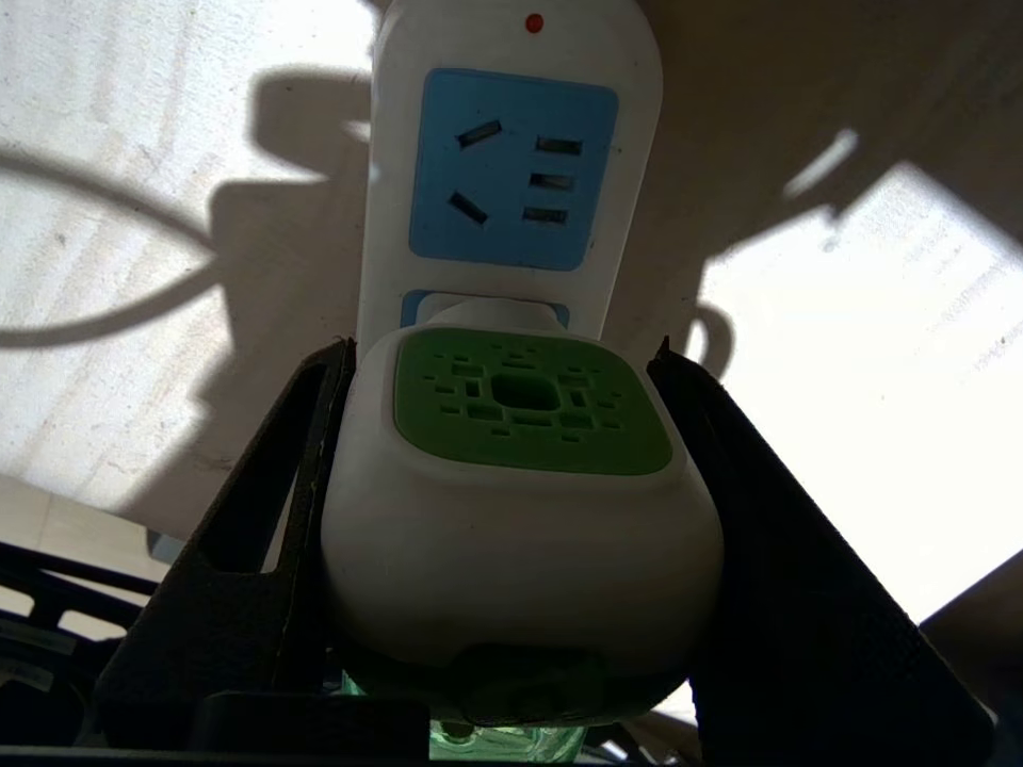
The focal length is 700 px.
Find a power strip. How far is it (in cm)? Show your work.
Pixel: (506, 161)
Endpoints: (371, 169), (640, 185)
Span in pixels = √((640 - 371)² + (185 - 169)²) = 269 px
Actual span ≈ 4.5 cm
Depth = focal length × actual span / span in pixels = 700 × 4.5 / 269 = 11.7 cm
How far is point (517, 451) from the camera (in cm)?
7.9
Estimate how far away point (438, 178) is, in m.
0.114
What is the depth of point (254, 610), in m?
0.071
